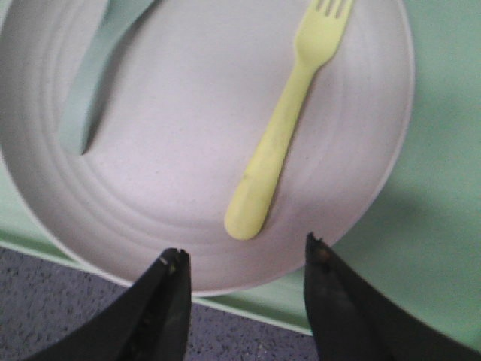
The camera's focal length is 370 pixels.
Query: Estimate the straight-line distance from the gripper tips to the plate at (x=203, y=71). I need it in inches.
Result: 5.7 in
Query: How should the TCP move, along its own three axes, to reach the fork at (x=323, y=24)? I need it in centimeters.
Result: 4.6 cm right, 7.5 cm up and 13.9 cm forward
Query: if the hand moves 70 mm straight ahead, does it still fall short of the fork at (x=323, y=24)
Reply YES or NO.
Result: YES
